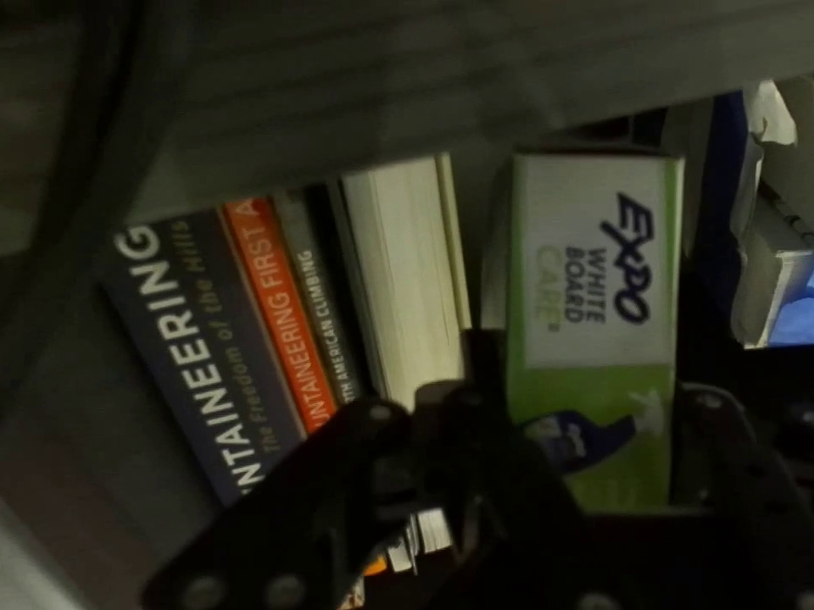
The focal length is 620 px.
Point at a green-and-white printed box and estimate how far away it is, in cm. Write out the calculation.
Pixel: (597, 200)
Opposite edges: (507, 328), (675, 335)
Size in the image = √((675 - 507)² + (335 - 328)²) = 168 px
True size ≈ 3.5 cm
Distance from the camera = focal length · true size / size in the image = 620 · 3.5 / 168 = 12.9 cm
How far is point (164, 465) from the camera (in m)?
0.19
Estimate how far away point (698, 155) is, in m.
0.35
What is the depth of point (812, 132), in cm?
25.7
